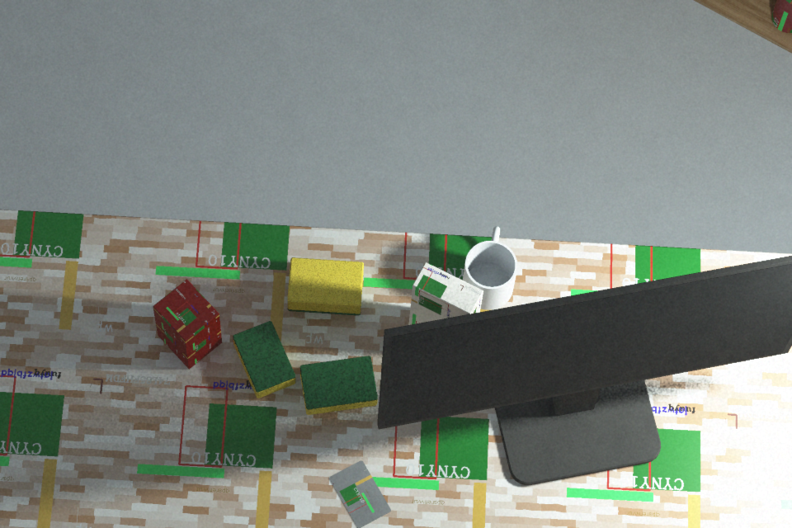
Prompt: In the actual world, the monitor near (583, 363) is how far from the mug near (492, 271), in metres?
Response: Taking depth into account, the monitor near (583, 363) and the mug near (492, 271) are 0.35 m apart.

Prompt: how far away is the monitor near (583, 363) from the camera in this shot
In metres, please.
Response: Seen from the camera, the monitor near (583, 363) lies at a depth of 3.25 m.

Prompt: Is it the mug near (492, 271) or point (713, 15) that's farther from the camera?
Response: Between the mug near (492, 271) and point (713, 15), the more distant from the lens is point (713, 15).

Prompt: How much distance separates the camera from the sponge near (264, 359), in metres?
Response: From the lens, the sponge near (264, 359) is about 3.47 m away.

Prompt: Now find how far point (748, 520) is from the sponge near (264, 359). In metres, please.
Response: The estimated distance from point (748, 520) to the sponge near (264, 359) is 0.72 m.

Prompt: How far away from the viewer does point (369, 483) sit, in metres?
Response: Measured from the camera, point (369, 483) is 3.44 m away.

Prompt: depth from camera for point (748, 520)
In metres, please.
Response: Seen from the camera, point (748, 520) lies at a depth of 3.43 m.

